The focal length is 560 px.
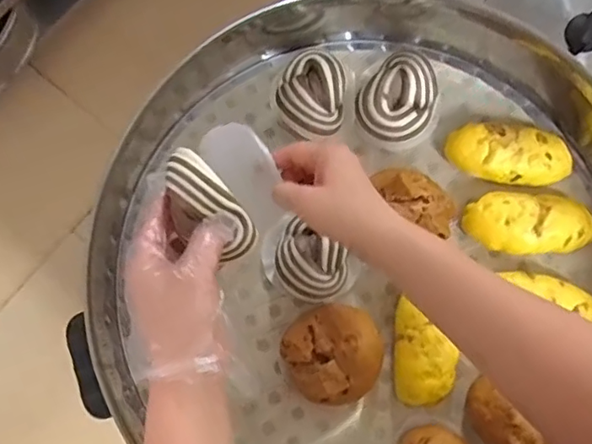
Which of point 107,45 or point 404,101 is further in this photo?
point 107,45

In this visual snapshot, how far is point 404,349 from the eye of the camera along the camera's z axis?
0.514 metres

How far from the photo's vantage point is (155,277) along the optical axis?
377mm

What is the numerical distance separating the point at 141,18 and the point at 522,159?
117.9 cm

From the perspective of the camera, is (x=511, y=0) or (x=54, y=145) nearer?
(x=511, y=0)

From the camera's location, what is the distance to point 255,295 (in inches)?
21.77

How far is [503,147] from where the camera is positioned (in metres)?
0.535

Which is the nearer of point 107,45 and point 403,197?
point 403,197

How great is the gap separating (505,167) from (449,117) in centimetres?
9.3

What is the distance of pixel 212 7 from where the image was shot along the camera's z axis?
146.6 cm

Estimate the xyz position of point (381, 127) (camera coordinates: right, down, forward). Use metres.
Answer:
(0.086, -0.094, 0.559)

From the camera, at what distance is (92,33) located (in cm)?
140.1

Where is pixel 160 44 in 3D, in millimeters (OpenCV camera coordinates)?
(-359, -470, 1482)

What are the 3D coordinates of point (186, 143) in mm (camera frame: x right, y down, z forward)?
(-111, -80, 568)

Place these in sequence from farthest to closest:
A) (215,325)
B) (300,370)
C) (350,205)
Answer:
(300,370) → (350,205) → (215,325)

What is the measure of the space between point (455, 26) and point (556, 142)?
16.6 cm

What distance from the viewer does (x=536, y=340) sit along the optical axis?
0.351 meters

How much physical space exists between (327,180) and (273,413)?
0.822ft

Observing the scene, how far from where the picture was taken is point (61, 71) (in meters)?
1.407

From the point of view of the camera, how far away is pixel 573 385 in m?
0.334

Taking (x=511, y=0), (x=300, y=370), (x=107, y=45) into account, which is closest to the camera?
(x=300, y=370)

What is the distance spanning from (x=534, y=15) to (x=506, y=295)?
2.789 feet

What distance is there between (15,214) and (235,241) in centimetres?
118.4
